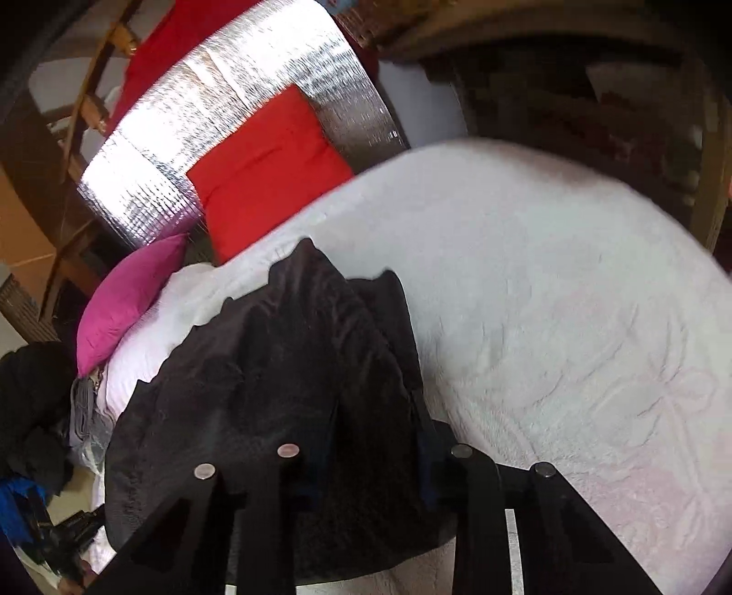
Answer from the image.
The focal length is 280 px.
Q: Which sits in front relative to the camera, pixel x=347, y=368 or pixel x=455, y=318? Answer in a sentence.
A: Of pixel x=347, y=368 and pixel x=455, y=318, the camera is closer to pixel x=347, y=368.
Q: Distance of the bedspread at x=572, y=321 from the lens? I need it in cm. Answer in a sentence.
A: The bedspread at x=572, y=321 is at a depth of 15.9 cm.
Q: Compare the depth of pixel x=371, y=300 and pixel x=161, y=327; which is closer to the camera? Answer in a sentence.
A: Between pixel x=371, y=300 and pixel x=161, y=327, the one more in the foreground is pixel x=371, y=300.
